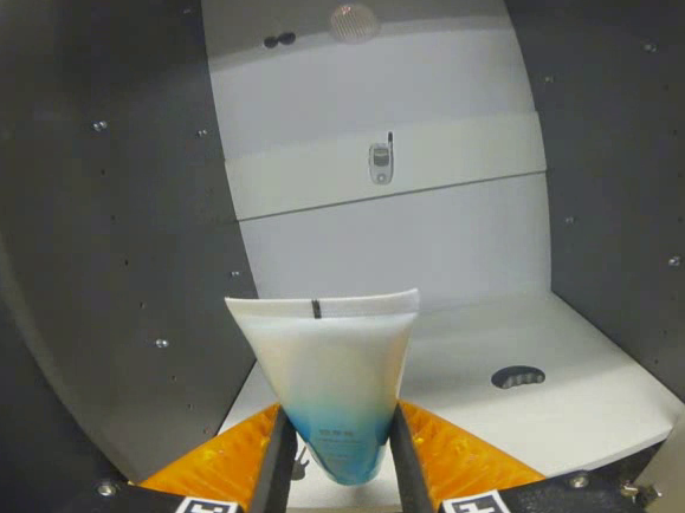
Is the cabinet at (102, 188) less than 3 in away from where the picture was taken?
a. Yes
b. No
b
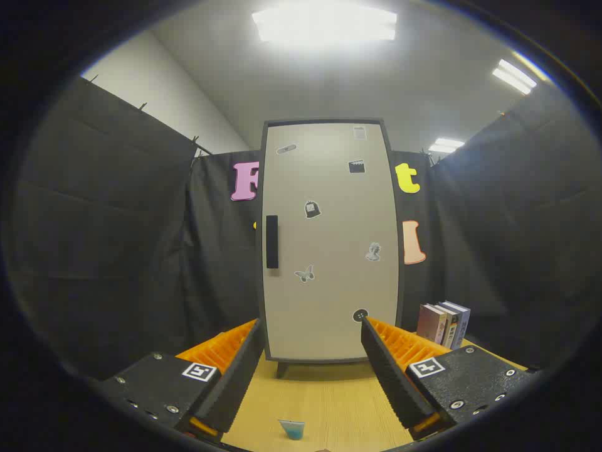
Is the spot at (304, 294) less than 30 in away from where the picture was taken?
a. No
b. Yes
b
